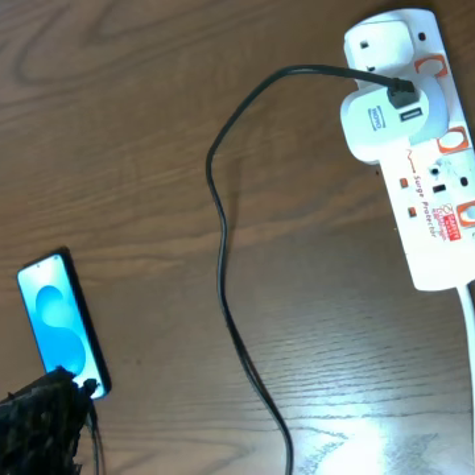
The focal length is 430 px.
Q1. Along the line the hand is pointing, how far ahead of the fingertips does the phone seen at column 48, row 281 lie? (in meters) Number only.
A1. 0.320

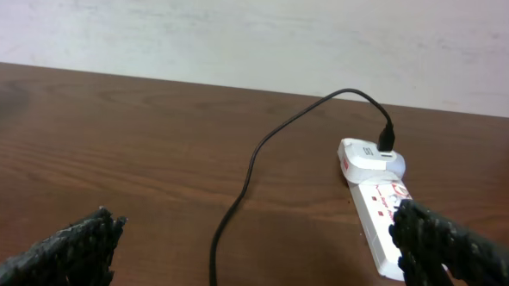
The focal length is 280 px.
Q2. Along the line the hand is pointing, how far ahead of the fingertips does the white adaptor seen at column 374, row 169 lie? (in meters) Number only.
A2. 0.203

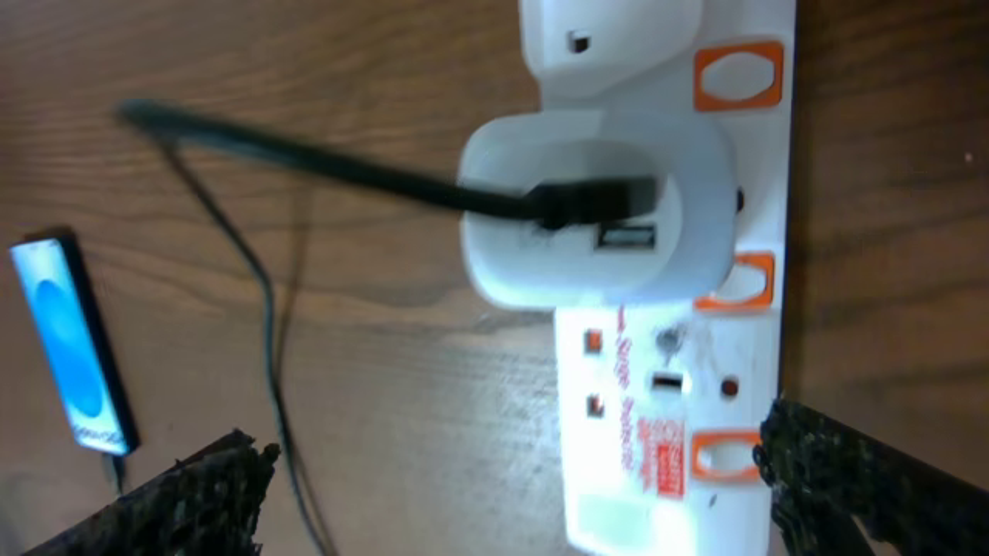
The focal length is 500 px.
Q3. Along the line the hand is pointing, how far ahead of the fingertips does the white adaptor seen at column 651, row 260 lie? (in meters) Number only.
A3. 0.033

